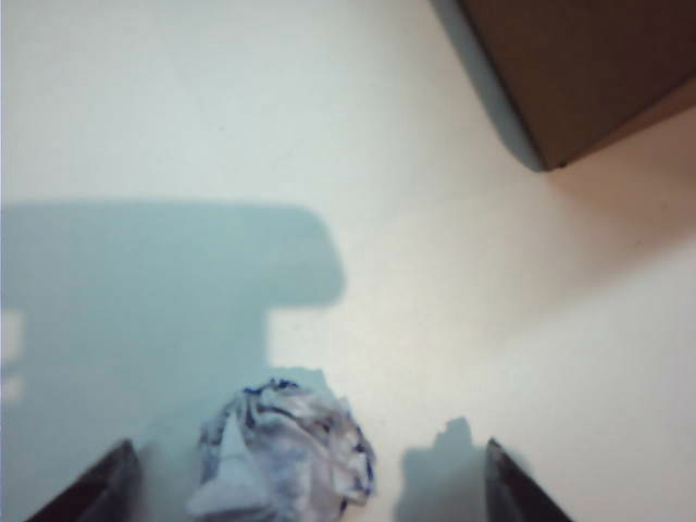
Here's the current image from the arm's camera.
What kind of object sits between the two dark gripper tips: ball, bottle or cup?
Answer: Ball
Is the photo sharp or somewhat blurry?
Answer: The photo is somewhat blurry.
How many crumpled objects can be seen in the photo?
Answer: Just one
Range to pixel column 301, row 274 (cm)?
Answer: 11.8 cm
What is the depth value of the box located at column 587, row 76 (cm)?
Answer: 9.6 cm
